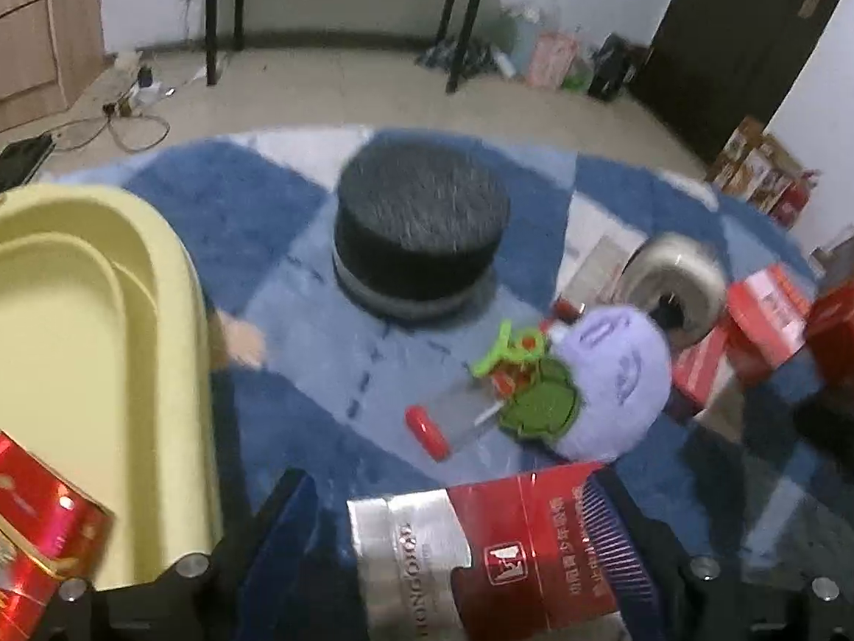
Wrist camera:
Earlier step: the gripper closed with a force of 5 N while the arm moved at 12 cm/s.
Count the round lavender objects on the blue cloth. There is one round lavender object.
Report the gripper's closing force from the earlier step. The gripper closed with a force of 5 N.
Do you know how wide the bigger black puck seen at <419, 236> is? 6.0 cm
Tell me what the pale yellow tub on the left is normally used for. It is normally used for holding water or other things.
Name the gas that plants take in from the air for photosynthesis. Plants take in carbon dioxide for photosynthesis.
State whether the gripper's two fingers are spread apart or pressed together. Spread apart
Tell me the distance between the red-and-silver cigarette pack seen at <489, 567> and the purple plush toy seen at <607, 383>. 7.6 cm
